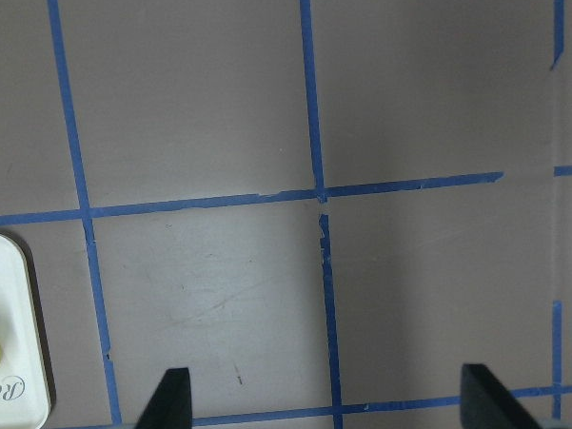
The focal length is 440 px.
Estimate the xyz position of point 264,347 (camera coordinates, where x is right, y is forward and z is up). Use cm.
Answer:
(-2.3, 47.3, -14.3)

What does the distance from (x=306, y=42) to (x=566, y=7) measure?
0.831 ft

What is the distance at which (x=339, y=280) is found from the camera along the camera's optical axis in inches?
18.19

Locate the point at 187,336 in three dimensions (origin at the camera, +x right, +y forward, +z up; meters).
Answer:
(-0.106, 0.471, -0.130)

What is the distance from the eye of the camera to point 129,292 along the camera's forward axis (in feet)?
1.521

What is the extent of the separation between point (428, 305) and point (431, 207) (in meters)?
0.105

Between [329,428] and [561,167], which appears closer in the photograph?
[561,167]

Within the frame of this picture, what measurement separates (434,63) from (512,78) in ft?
0.260

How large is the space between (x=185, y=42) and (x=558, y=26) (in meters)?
0.362

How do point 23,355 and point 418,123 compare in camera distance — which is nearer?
point 418,123

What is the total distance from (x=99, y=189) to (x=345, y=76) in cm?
27.0

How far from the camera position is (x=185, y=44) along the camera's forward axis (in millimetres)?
428

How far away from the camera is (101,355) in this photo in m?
0.474

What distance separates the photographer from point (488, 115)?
43.8 cm

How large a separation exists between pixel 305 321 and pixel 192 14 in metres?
0.327

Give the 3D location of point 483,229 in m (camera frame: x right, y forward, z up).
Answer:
(0.203, 0.454, -0.016)

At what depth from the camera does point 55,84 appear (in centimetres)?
43.3

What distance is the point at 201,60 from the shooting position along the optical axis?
43.0 cm

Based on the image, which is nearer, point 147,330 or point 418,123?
point 418,123

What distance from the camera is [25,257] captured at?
45.7 centimetres

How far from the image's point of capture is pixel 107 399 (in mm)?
481
